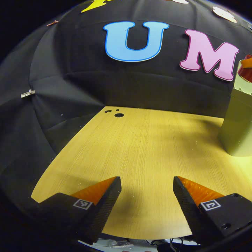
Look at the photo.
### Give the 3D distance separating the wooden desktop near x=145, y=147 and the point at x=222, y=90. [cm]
Around 58.4 cm.

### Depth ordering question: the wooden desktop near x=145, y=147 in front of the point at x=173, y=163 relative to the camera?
Nope.

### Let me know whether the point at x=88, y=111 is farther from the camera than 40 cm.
Yep.

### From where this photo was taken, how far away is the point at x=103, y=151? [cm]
Around 38.6 cm.

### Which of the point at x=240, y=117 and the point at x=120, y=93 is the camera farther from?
The point at x=120, y=93.

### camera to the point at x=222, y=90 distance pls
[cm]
Around 43.9 cm.

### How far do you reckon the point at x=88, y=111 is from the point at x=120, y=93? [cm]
Around 25.6 cm.

